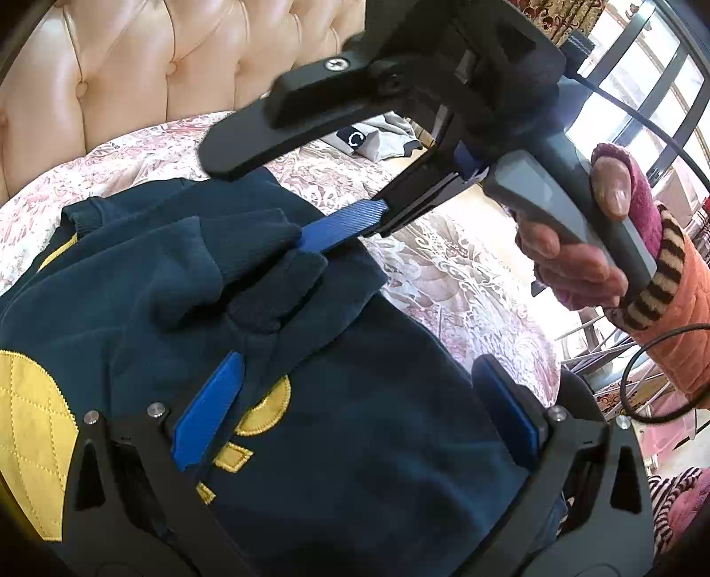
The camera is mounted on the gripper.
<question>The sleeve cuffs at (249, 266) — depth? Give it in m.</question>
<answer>about 0.127m</answer>
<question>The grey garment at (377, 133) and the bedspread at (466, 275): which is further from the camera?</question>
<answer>the grey garment</answer>
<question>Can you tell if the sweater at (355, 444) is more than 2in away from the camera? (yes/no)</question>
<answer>yes</answer>
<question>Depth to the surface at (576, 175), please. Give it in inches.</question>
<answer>about 3.5in</answer>
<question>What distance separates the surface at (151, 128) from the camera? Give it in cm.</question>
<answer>about 23.1cm</answer>
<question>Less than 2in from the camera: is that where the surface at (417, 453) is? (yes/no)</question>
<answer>no</answer>
